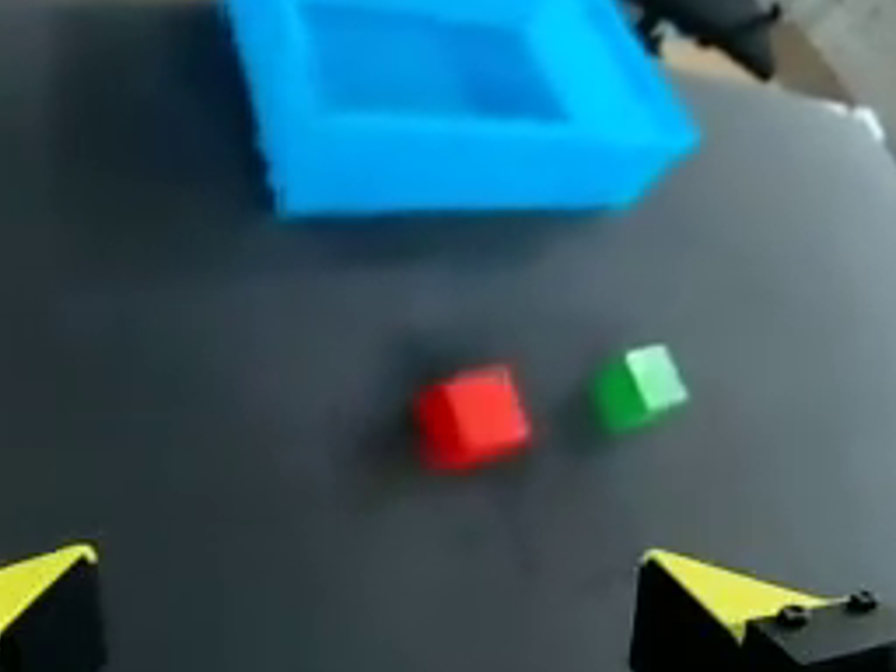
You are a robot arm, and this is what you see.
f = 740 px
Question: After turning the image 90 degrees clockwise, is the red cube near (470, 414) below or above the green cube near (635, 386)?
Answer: Above.

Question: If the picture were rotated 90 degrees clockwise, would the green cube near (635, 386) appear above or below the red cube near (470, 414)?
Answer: Below.

